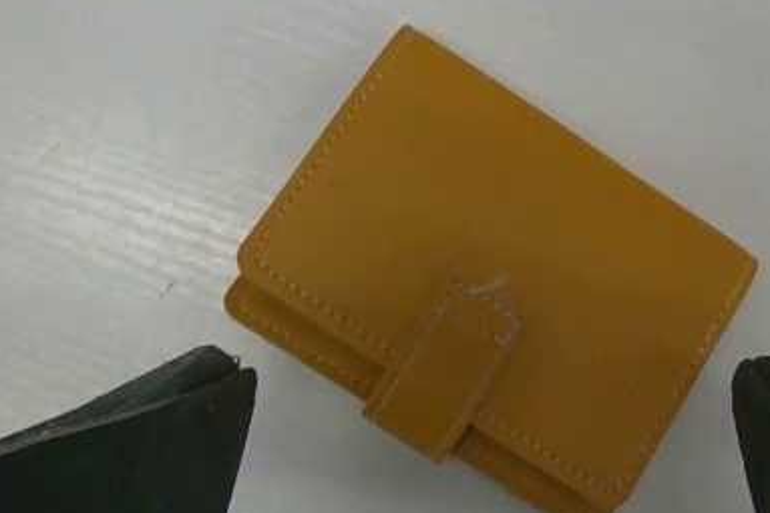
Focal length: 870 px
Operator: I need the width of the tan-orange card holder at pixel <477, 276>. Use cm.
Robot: About 10.0 centimeters, judging by the image.
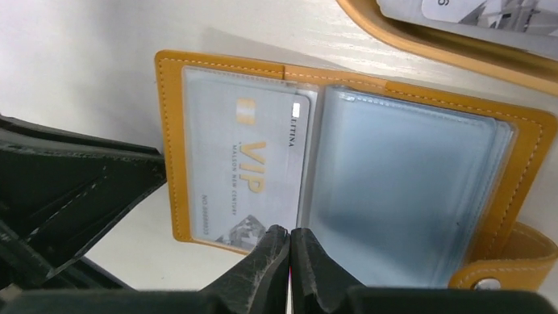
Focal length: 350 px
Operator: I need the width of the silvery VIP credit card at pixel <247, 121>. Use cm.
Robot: About 5.6 centimeters, judging by the image.
